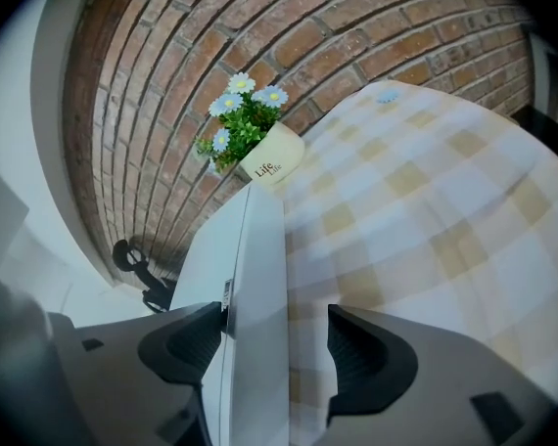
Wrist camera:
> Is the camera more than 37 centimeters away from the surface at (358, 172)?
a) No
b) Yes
a
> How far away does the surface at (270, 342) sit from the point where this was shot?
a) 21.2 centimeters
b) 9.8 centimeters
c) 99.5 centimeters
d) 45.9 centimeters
b
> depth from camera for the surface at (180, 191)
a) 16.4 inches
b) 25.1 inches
a
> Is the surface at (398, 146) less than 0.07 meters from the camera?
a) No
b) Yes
a
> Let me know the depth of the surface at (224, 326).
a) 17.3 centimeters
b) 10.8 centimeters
b
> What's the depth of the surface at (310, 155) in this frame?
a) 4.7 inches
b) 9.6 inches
b
